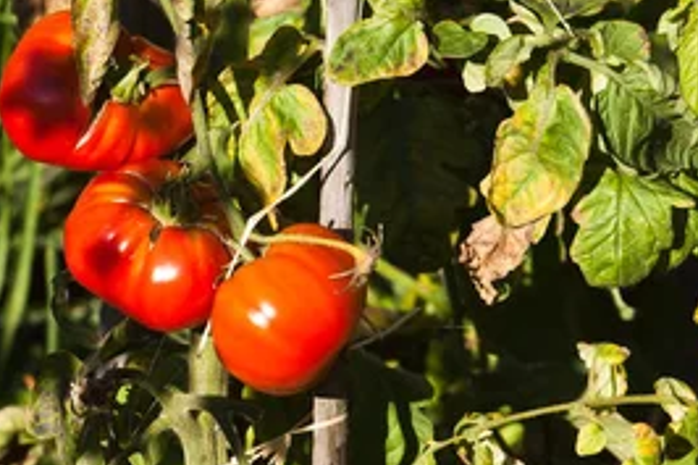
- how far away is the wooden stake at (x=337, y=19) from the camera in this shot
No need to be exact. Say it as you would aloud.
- one hundred forty-five centimetres
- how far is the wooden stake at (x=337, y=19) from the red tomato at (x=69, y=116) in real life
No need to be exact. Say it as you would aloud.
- fourteen centimetres
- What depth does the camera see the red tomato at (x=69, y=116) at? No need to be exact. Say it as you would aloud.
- one hundred forty-nine centimetres
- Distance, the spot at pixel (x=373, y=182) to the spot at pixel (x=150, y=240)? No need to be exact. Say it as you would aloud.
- eighteen centimetres
